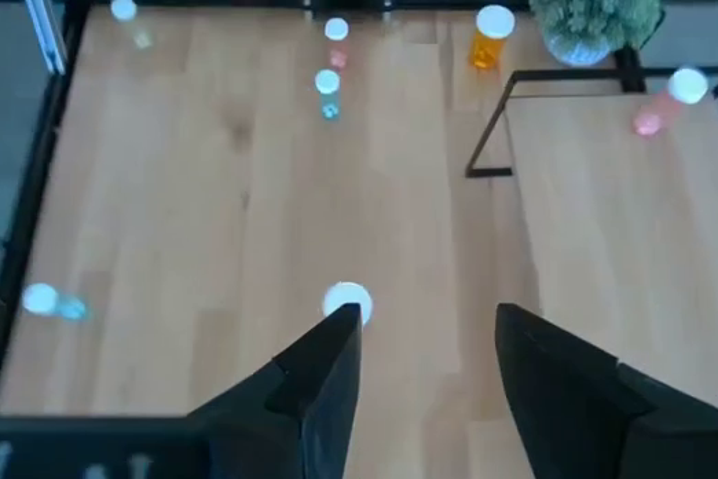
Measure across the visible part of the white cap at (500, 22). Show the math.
Real size ≈ 4.6 cm
Opposite edges: (476, 22), (515, 22)
Size in pixels = 515 - 476 = 39 px
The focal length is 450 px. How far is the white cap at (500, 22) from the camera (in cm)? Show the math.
Depth = focal length * real size / size in pixels = 450 * 4.6 / 39 = 53.1 cm
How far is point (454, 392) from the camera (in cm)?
45.9
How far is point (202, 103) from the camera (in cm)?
55.6
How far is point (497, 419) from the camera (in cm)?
45.2
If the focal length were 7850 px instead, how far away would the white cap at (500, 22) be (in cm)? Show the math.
Depth = focal length * real size / size in pixels = 7850 * 4.6 / 39 = 925.9 cm
